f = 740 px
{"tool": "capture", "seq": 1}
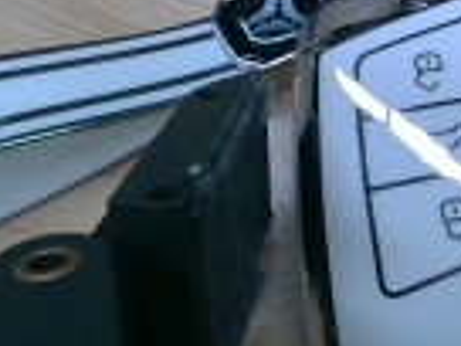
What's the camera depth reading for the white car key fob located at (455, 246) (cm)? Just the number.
8.9
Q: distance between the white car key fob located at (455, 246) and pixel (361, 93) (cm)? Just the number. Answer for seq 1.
2.5
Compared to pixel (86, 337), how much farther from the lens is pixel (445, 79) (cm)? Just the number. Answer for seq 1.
3.8
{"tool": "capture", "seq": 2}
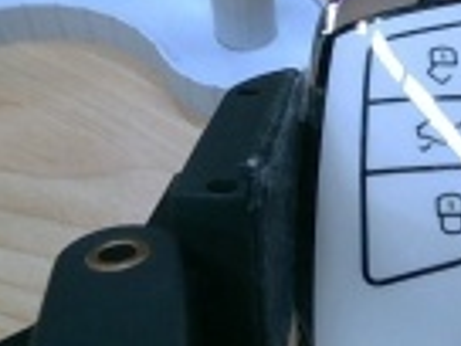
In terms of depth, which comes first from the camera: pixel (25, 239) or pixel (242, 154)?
pixel (242, 154)
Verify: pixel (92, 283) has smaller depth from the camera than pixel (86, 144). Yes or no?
Yes.
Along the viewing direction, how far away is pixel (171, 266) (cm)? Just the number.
7.2
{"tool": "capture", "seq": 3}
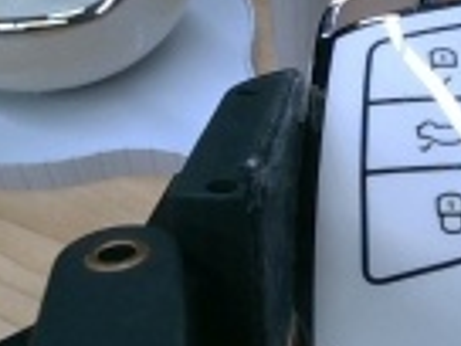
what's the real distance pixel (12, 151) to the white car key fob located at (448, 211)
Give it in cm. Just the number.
26.4
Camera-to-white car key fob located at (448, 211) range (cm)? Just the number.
7.8
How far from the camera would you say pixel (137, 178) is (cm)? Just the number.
31.6
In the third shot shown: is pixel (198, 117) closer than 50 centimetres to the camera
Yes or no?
Yes.
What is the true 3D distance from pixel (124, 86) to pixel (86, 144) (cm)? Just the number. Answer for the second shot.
2.5
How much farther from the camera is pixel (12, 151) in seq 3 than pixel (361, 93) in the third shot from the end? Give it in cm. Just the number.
21.9
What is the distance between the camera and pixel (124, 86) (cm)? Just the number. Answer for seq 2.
25.2
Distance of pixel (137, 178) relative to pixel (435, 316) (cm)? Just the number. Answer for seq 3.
24.9
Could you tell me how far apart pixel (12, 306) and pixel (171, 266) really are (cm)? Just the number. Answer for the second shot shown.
14.7
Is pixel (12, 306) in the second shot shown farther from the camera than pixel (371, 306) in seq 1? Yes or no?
Yes.
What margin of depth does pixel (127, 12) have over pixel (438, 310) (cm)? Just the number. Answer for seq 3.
21.5
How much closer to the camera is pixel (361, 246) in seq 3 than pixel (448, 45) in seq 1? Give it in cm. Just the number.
2.1
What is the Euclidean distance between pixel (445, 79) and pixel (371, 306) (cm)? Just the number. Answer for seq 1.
3.3
